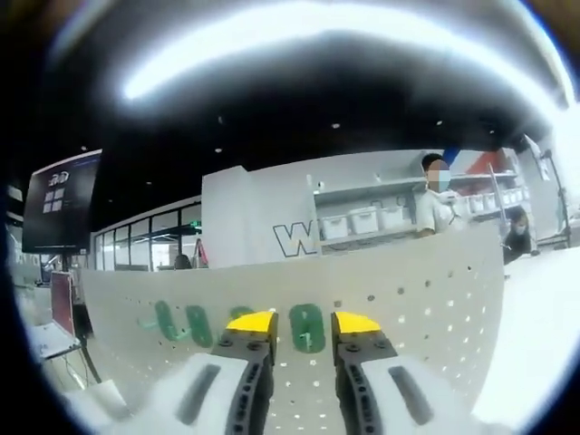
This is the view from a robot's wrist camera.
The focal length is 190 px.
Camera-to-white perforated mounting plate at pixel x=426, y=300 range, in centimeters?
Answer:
12.8
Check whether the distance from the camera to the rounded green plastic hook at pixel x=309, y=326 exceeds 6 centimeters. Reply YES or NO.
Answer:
YES
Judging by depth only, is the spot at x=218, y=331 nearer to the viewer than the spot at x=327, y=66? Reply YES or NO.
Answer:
YES
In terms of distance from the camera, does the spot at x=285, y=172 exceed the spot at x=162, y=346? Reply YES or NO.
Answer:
YES
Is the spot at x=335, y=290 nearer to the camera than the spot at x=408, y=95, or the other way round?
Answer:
spot at x=335, y=290
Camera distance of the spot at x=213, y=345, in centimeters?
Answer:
14.0
